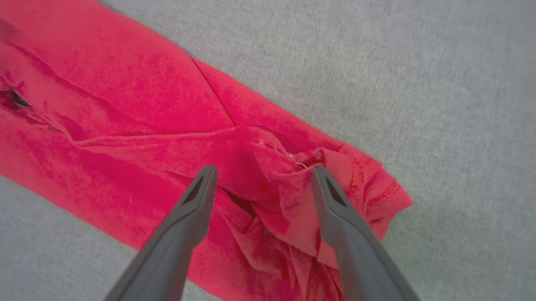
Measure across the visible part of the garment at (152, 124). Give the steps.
Actual size: about 12.7 cm
Opposite edges: (94, 225), (192, 58)
Apparent size = sqrt((192 - 94)^2 + (225 - 58)^2) = 194 px
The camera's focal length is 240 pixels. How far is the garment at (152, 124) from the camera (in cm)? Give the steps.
Distance from the camera = focal length * actual size / apparent size = 240 * 12.7 / 194 = 15.7 cm
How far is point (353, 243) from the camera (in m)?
0.070
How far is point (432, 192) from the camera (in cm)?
14.6
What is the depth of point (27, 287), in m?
0.155
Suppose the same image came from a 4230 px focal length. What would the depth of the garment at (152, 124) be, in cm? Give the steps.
Distance from the camera = focal length * actual size / apparent size = 4230 * 12.7 / 194 = 276.9 cm
